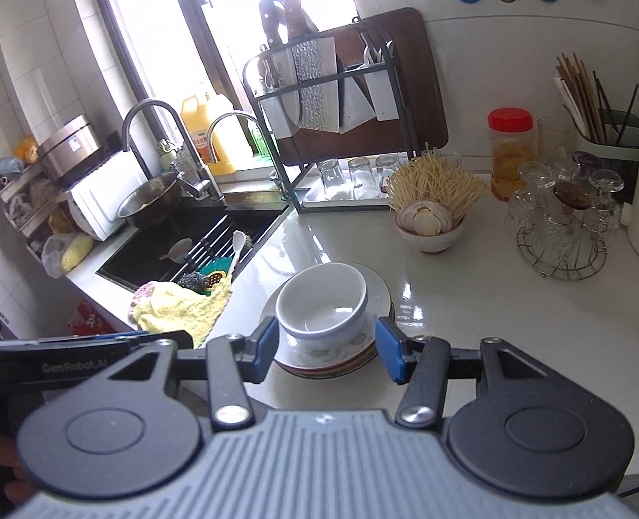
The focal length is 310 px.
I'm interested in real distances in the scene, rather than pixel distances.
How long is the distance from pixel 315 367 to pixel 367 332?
0.074 meters

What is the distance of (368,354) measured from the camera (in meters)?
0.346

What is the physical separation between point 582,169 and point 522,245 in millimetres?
162

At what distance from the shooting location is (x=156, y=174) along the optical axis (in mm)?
1247

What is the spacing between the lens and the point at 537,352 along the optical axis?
0.304 meters

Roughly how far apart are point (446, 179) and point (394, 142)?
0.498ft

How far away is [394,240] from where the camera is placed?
55.1 centimetres

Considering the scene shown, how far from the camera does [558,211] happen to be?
0.319 meters

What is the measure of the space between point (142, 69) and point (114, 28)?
0.276 metres

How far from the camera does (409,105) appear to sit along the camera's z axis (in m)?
0.487

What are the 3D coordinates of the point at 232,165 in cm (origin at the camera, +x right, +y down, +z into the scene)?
(-28.7, -30.5, 96.7)

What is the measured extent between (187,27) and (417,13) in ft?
2.580

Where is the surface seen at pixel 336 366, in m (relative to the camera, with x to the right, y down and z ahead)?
(0.019, 0.122, 0.342)

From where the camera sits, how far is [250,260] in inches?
25.34

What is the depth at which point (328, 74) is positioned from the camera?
472mm

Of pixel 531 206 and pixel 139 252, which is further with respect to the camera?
pixel 139 252

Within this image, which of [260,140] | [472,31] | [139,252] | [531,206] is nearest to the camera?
[531,206]

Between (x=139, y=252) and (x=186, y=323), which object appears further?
(x=139, y=252)

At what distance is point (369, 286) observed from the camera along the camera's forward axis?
1.413 feet

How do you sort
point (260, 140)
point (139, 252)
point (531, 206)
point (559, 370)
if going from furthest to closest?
point (139, 252) > point (260, 140) > point (531, 206) > point (559, 370)

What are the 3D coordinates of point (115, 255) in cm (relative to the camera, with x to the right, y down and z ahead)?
(-73.8, -0.7, 95.9)

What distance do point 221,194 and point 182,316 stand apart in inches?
19.80

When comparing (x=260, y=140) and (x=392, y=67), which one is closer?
(x=392, y=67)
